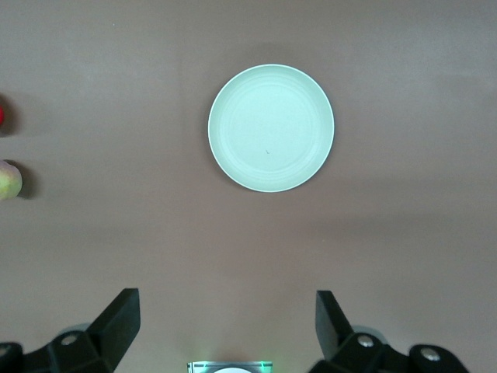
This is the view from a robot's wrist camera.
How much is the width of the mint green plate? Tell me briefly.
Answer: It's about 22.8 cm across.
distance camera the mint green plate
Tell me briefly.
Answer: It's 55.5 cm away.
